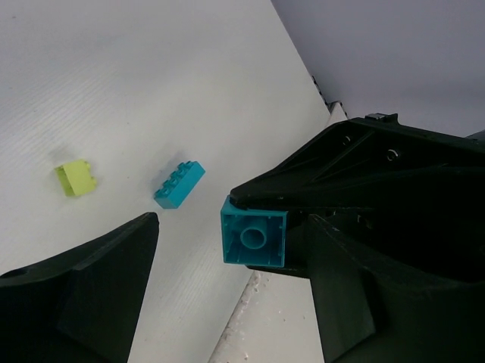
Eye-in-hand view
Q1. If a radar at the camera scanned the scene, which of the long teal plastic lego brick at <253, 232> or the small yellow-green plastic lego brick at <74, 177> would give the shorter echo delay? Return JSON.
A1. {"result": "the long teal plastic lego brick"}

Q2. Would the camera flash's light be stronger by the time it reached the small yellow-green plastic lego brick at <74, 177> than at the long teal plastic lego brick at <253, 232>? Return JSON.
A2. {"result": "no"}

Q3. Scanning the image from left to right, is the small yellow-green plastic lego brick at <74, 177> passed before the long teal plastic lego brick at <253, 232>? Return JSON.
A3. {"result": "yes"}

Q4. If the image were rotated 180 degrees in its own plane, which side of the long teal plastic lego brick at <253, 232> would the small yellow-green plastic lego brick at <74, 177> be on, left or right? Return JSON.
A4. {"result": "right"}

